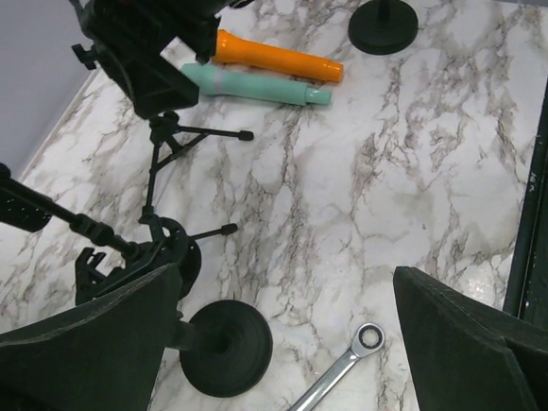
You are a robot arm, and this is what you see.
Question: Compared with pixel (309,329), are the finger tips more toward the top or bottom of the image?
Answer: The finger tips are closer to the top edge than pixel (309,329).

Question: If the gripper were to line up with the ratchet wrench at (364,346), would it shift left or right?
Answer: My answer: right.

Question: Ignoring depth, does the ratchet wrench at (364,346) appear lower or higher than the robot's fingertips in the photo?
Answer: The ratchet wrench at (364,346) is lower in the photo.

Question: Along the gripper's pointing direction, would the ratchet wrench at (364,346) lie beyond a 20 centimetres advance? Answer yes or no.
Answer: No.

